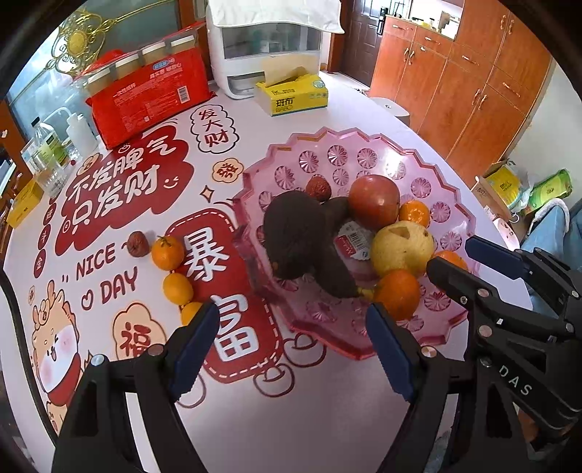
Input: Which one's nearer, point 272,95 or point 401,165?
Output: point 401,165
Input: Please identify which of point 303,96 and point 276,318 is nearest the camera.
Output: point 276,318
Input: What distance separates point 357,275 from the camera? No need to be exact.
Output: 0.24 metres
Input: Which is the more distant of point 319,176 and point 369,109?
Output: point 369,109
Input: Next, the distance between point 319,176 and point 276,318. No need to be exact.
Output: 0.18 metres
